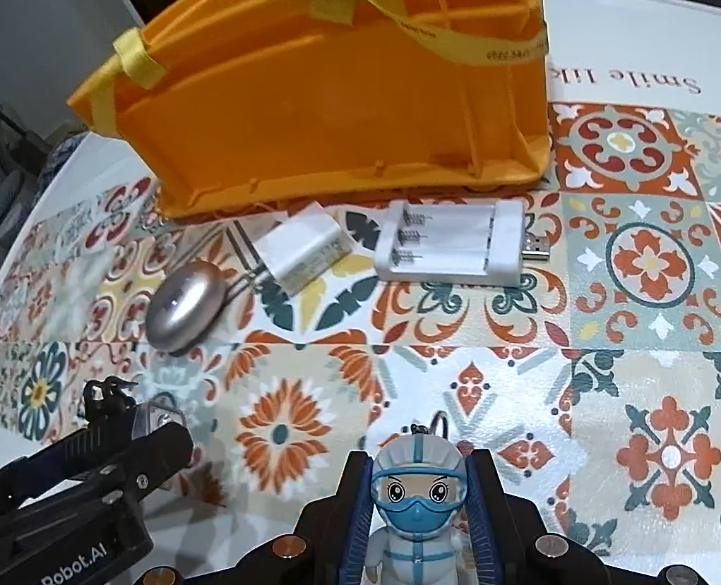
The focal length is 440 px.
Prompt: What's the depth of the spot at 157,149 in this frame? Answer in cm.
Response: 27.5 centimeters

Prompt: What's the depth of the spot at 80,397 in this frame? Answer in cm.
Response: 28.2 centimeters

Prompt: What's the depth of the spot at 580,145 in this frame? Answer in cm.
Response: 24.7 centimeters

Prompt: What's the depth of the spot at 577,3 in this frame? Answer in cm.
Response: 37.6 centimeters

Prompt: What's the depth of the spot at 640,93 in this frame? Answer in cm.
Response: 26.1 centimeters

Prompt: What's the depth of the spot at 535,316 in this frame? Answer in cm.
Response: 19.4 centimeters

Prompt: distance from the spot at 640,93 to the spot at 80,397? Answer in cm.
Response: 48.9 centimeters

